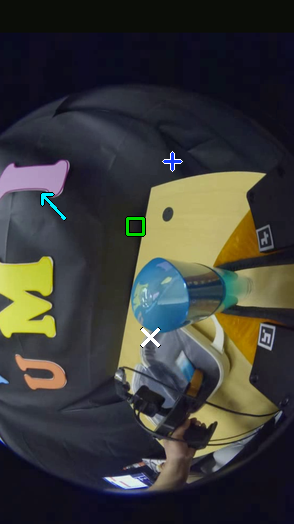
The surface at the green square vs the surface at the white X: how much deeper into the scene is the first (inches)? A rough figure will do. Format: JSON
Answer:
{"value_in": 7}
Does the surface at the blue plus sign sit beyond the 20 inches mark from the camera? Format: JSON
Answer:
{"value": true}
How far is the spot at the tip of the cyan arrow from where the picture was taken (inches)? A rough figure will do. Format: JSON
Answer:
{"value_in": 17}
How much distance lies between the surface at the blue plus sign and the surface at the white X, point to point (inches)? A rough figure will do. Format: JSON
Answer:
{"value_in": 33}
